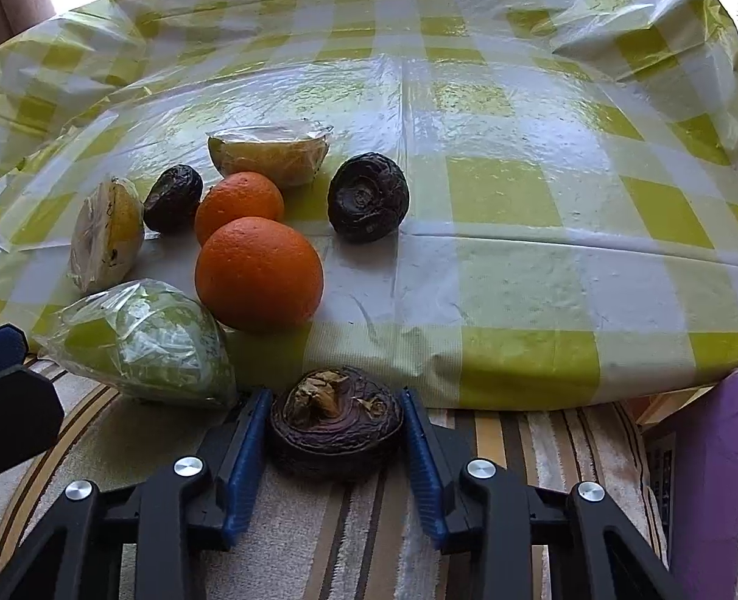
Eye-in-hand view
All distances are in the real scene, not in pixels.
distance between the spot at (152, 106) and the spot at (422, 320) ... 36.9cm
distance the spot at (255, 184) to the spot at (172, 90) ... 31.8cm
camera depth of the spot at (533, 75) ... 27.7cm
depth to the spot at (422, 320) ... 14.0cm
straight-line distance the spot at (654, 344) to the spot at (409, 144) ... 16.9cm
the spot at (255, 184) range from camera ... 14.2cm
